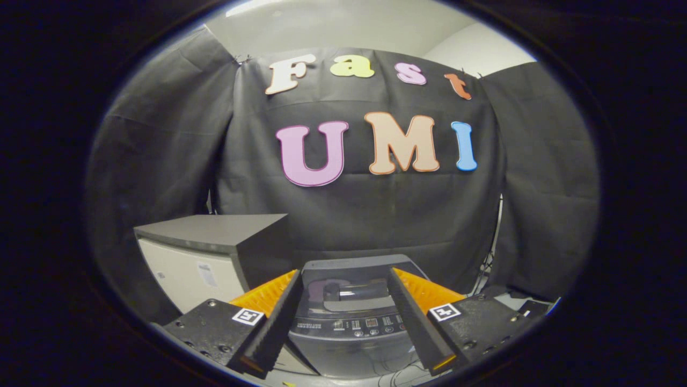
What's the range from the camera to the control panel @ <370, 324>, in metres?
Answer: 0.278
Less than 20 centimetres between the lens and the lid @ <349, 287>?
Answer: No
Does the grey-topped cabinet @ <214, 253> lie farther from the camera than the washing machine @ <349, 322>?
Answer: No
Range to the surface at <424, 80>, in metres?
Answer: 0.626
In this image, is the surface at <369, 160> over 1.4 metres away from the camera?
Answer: No
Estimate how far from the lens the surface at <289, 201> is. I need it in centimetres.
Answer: 64.3
